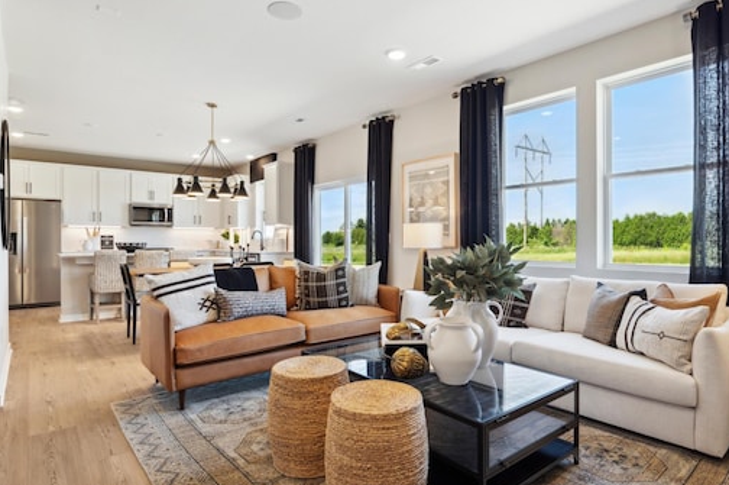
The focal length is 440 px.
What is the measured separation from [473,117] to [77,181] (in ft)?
23.0

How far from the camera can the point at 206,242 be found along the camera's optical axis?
946cm

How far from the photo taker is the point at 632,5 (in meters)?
2.90

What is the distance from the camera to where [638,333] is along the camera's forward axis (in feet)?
8.39

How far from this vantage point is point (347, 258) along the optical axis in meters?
6.52

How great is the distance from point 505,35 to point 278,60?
6.34 ft

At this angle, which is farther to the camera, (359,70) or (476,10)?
(359,70)

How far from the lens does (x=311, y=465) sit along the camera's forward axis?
6.92ft

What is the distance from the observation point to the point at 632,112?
3410 mm

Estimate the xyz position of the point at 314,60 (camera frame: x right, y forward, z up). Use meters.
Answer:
(-0.44, 3.90, 1.62)

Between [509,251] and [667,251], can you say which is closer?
[509,251]

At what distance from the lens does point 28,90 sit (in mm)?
4756

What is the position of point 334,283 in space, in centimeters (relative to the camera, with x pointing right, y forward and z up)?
(-27, 414, -38)

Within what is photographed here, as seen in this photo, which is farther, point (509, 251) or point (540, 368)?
point (540, 368)

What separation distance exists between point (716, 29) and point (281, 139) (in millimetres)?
5519

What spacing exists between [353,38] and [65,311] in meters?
5.78

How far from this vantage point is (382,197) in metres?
5.40

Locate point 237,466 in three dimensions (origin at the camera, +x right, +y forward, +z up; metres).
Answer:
(-0.63, 2.24, -1.12)

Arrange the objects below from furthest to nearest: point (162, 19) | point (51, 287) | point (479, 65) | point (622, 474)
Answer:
point (51, 287), point (479, 65), point (162, 19), point (622, 474)

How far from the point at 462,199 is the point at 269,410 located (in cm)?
293

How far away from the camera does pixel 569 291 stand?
3279 millimetres

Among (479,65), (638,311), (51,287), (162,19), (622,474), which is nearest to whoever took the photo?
(622,474)

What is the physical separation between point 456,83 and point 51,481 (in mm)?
4331
